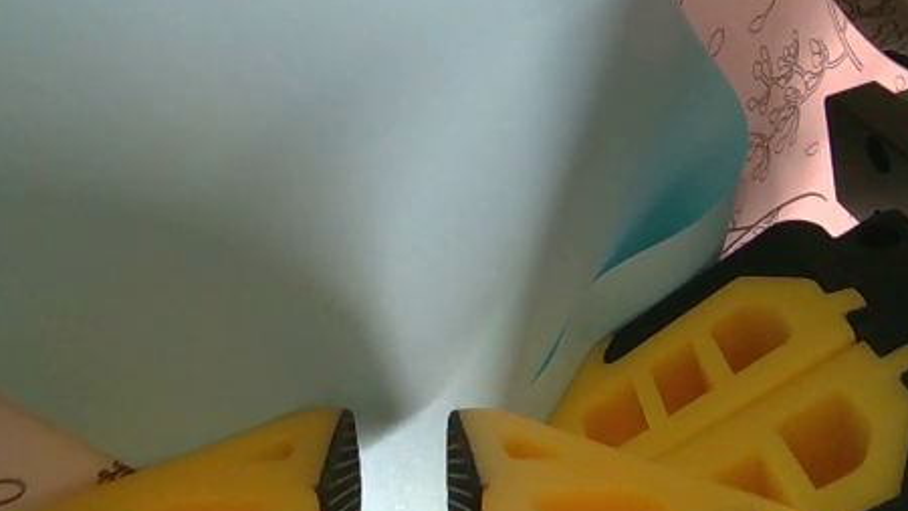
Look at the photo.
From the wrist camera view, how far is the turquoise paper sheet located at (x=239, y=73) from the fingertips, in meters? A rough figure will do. 0.05
